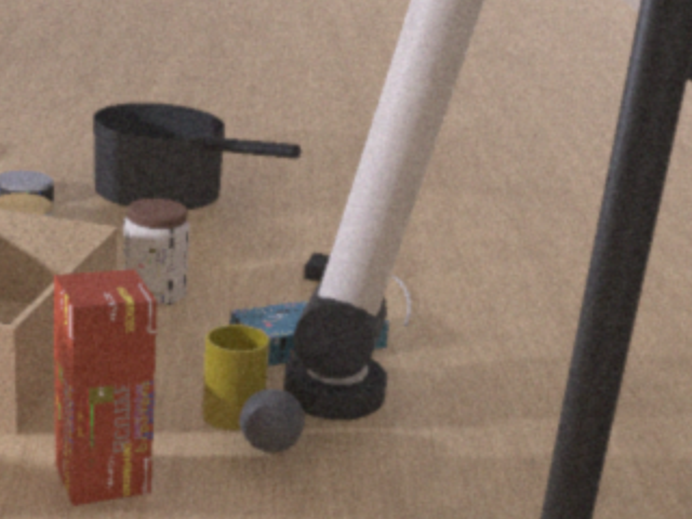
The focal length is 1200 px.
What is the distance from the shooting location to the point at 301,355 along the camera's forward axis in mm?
1316

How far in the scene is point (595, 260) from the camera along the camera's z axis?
1.189ft

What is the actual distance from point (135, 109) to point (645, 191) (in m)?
1.726

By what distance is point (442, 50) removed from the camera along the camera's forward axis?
46.71 inches

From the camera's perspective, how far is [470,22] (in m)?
1.186

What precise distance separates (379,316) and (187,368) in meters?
0.243

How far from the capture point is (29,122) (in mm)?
2232

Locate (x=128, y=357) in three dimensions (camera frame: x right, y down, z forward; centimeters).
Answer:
(-19.5, 9.0, 110.3)

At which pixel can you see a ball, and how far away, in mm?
(271,420), 1220 mm

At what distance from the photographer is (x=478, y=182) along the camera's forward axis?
7.174ft

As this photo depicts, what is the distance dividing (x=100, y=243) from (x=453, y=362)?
44.6cm

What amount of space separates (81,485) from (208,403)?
195 mm

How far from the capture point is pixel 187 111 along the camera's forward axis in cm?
201.6

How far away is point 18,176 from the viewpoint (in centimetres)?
186.0

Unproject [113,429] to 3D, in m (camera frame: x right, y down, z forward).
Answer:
(-0.214, 0.157, 1.125)
